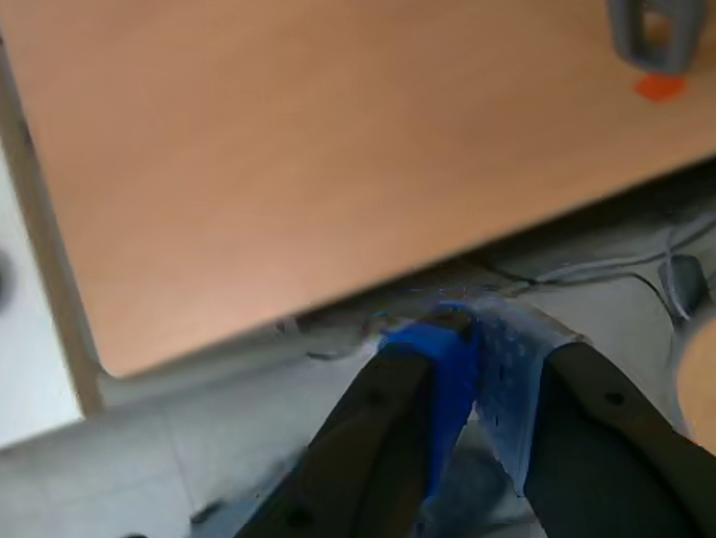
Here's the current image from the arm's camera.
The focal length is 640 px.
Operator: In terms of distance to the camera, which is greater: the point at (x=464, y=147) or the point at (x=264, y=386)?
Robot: point at (x=264, y=386)
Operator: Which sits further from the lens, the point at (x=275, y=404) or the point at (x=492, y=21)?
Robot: point at (x=275, y=404)
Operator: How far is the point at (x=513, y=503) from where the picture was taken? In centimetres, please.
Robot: 102.9
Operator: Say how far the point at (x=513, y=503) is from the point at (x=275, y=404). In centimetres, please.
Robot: 57.7
